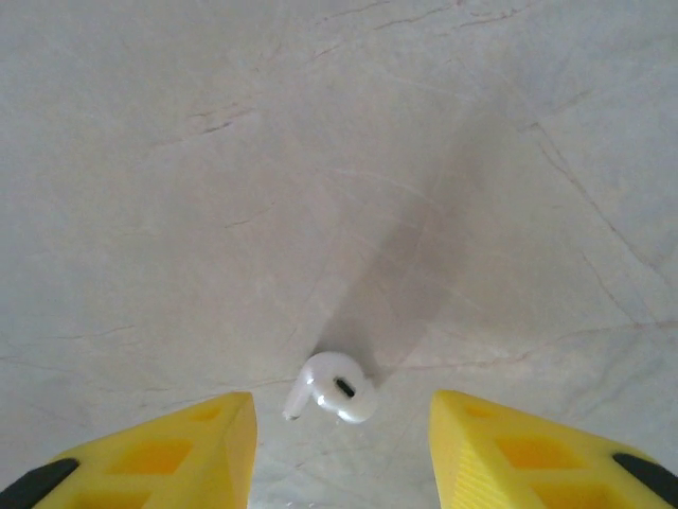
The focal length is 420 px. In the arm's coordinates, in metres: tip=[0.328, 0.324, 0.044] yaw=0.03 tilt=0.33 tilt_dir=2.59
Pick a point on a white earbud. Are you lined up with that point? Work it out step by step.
White earbud: pixel (331, 376)
Going straight down, the gripper lands at: (370, 346)
Offset right in the picture ≈ -0.009 m
Offset up in the picture ≈ -0.008 m
Picture right, in the arm's axes = (cos(yaw), sin(yaw)) = (cos(0.03), sin(0.03)) = (1.000, 0.030)
Picture up, in the arm's axes = (-sin(yaw), cos(yaw)) = (-0.030, 1.000)
Move = offset right × picture right + offset up × picture up = -0.009 × (1.000, 0.030) + (-0.008) × (-0.030, 1.000) = (-0.009, -0.008) m
Goal = tip + move = (0.328, 0.324) + (-0.009, -0.008) = (0.319, 0.316) m
Distance to move = √((-0.009)² + (-0.008)²) = 0.012 m
Lined up (within 0.02 m)? 0.012 < 0.02, so yes
